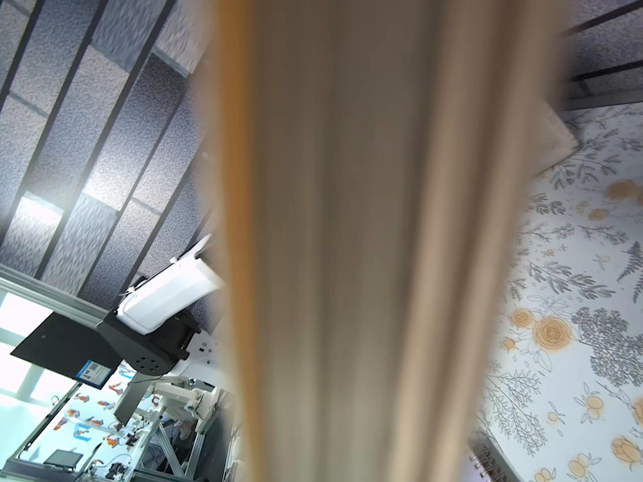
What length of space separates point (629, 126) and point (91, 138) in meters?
1.00

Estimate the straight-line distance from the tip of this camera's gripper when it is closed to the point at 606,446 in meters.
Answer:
0.32

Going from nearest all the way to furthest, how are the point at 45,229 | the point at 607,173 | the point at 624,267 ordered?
1. the point at 624,267
2. the point at 607,173
3. the point at 45,229

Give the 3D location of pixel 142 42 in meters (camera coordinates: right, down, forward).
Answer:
(-0.372, -0.387, 0.597)

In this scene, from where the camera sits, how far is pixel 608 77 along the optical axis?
40.2 centimetres

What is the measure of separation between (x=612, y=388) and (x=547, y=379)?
56 mm

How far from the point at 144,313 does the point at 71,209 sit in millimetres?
492

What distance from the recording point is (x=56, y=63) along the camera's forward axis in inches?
23.48

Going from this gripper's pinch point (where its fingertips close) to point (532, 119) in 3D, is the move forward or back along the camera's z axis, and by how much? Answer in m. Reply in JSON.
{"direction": "back", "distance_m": 0.032}

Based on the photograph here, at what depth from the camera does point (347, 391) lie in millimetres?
89

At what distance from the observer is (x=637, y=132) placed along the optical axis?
335mm

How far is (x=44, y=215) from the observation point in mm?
693

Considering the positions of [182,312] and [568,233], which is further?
[182,312]

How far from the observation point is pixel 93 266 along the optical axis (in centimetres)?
74.9

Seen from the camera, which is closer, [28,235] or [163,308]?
[163,308]

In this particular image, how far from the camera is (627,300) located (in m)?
0.27

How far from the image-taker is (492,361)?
35.5 cm

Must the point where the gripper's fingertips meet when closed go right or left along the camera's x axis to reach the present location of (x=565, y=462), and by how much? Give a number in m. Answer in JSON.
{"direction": "right", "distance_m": 0.235}

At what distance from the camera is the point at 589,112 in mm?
413

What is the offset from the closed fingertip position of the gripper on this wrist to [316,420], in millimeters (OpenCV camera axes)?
(-10, 30, 36)

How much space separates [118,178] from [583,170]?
36.47 inches

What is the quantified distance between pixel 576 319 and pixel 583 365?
0.05 metres

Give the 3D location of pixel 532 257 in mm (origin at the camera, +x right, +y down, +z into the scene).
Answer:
(315, 23, 379)

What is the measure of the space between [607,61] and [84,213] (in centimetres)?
108.2

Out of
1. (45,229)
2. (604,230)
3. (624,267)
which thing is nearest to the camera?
(624,267)

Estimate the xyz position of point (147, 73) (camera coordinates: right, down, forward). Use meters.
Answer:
(-0.375, -0.339, 0.617)

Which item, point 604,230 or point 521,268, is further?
point 521,268
